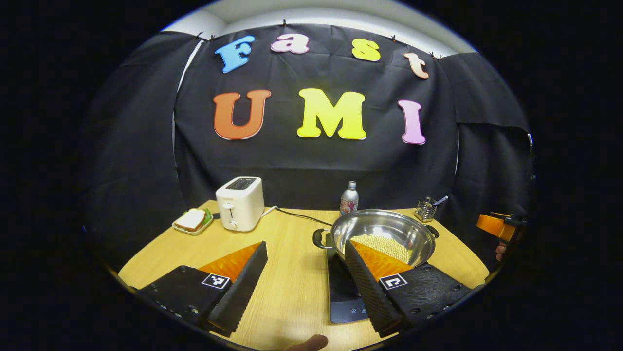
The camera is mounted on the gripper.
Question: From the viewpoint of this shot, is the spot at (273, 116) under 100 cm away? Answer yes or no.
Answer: yes

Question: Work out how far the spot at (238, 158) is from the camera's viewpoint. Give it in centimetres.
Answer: approx. 74.6 cm

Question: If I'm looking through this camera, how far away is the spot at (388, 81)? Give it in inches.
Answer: approx. 26.5 in

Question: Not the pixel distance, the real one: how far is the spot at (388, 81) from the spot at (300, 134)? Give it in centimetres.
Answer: approx. 66.1 cm

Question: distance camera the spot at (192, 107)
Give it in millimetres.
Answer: approx. 616 mm

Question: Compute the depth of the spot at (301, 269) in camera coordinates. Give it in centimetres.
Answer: approx. 33.2 cm

